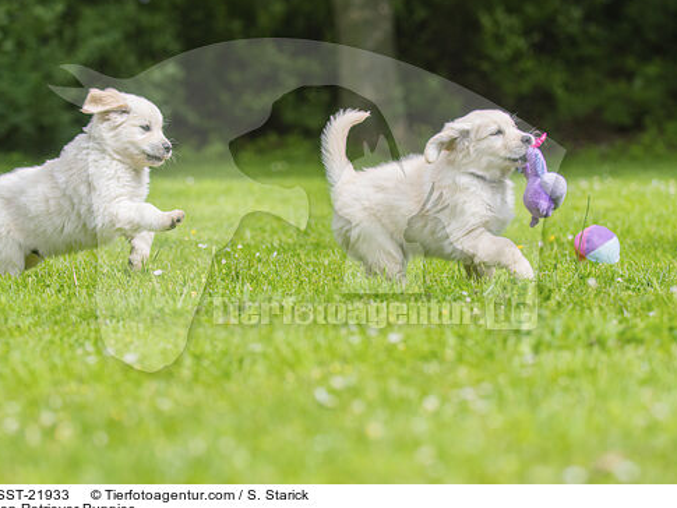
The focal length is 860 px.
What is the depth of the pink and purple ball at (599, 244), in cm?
505.9
